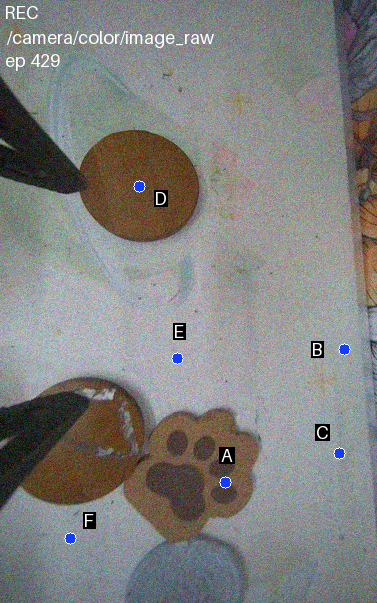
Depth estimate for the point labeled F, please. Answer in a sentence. The camera sees the point labeled F at a depth of 20.0 cm.
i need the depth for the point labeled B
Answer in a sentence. The estimated depth of the point labeled B from the camera is 24.6 cm.
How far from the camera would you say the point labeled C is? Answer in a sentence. Relative to the camera, the point labeled C sits at a depth of 24.0 cm.
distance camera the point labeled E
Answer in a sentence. The point labeled E is at a depth of 21.7 cm.
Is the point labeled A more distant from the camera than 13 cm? Yep
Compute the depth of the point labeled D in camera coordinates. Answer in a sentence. The camera is separated from the point labeled D by 20.9 cm.
